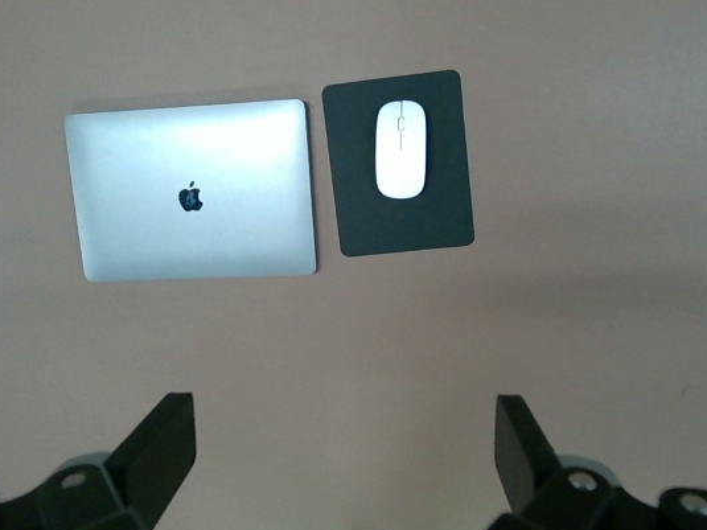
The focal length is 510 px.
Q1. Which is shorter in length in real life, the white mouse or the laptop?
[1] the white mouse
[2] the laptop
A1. [1]

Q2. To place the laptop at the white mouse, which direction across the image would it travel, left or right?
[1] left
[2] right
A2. [2]

